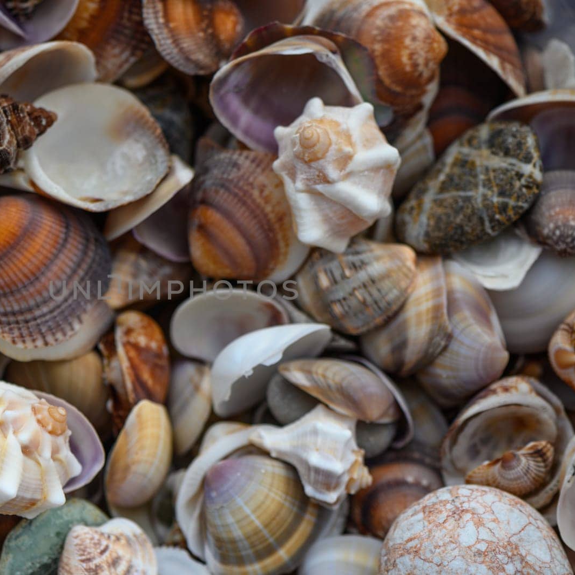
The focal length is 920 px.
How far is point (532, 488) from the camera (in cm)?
17.4
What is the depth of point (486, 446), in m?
0.185
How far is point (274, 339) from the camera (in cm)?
18.0
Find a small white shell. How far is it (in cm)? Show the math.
Pixel: (336, 172)
Opposite edges: (332, 106), (338, 251)
Apparent size = sqrt((338 - 332)**2 + (251 - 106)**2) = 145 px
Real size ~ 2.8 cm
Depth = focal length * real size / apparent size = 920 * 2.8 / 145 = 17.8 cm
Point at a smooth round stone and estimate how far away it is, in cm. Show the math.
Pixel: (472, 189)
Opposite edges: (407, 243), (536, 137)
Apparent size = sqrt((536 - 407)**2 + (243 - 137)**2) = 167 px
Real size ~ 3.3 cm
Depth = focal length * real size / apparent size = 920 * 3.3 / 167 = 18.2 cm
